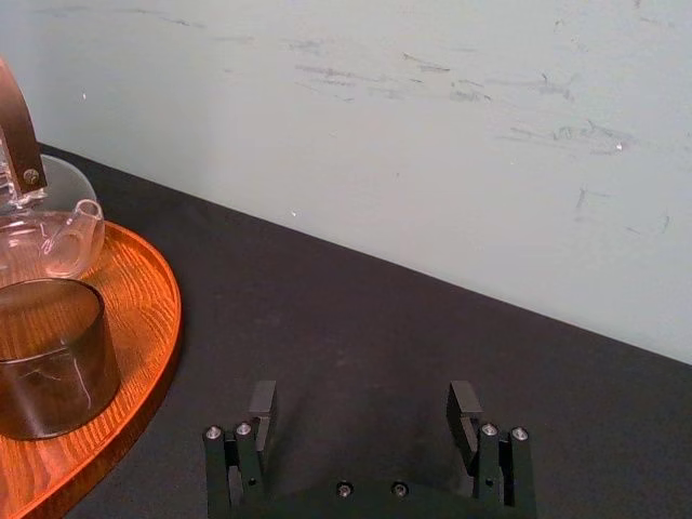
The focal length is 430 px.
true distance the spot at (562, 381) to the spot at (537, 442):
67 mm
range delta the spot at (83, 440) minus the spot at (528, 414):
-53 mm
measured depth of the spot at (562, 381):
310 mm
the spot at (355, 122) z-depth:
372 mm
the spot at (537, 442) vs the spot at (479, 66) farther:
the spot at (479, 66)
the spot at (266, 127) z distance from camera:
410 mm
